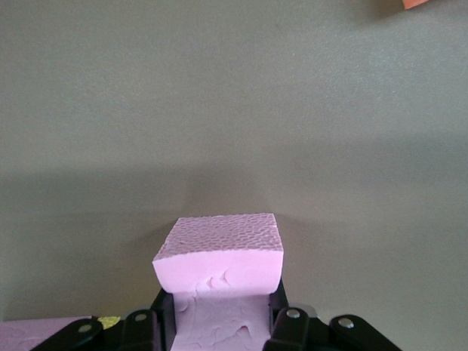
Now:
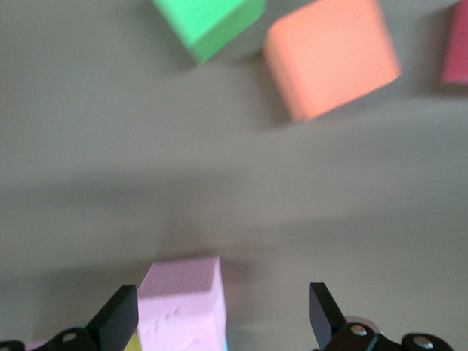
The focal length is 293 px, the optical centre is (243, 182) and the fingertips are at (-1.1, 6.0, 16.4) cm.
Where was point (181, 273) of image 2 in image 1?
[226, 227]
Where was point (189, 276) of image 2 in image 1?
[240, 230]
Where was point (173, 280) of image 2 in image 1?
[217, 233]
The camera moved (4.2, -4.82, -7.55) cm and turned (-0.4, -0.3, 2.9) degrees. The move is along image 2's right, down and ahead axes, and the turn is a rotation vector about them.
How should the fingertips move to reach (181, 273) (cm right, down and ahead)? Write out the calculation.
In image 1: (226, 227)
Lens distortion: small
Without the rotation = (226, 227) rotated by (0.4, 0.3, -2.9) degrees = (230, 226)
Shift in x = 230 - 181 = 49 px
Pixels from centre = 230 - 243 = -13 px
Depth = (focal length · move right - pixels from centre · move ahead) / shift = (293 · 4.2 - (-13) · (-7.55)) / 49 = (1230.6 - 98.15) / 49 = 1132.45 / 49 = 23.1 cm
Right of the camera = (x - centre x) · depth / focal length = (181 - 243) · 23.1 / 293 = -4.9 cm
Down from the camera = (y - centre y) · depth / focal length = (273 - 182) · 23.1 / 293 = 7.2 cm
From the fingertips = (right, down, depth) - fingertips = (-4.9, 7.2, 23.1) - (-1.1, 6.0, 16.4) = (-3.8, 1.2, 6.7) cm
Would closing now pinch that exact spot? no
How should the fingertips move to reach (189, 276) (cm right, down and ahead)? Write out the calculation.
In image 1: (240, 230)
Lens distortion: small
Without the rotation = (240, 230) rotated by (0.4, 0.3, -2.9) degrees = (244, 228)
Shift in x = 244 - 189 = 55 px
Pixels from centre = 244 - 243 = 1 px
Depth = (focal length · move right - pixels from centre · move ahead) / shift = (293 · 4.2 - 1 · (-7.55)) / 55 = (1230.6 - (-7.55)) / 55 = 1238.15 / 55 = 22.5 cm
Right of the camera = (x - centre x) · depth / focal length = (189 - 243) · 22.5 / 293 = -4.1 cm
Down from the camera = (y - centre y) · depth / focal length = (276 - 182) · 22.5 / 293 = 7.2 cm
From the fingertips = (right, down, depth) - fingertips = (-4.1, 7.2, 22.5) - (-1.1, 6.0, 16.4) = (-3.0, 1.2, 6.1) cm
Would closing now pinch that exact spot? no
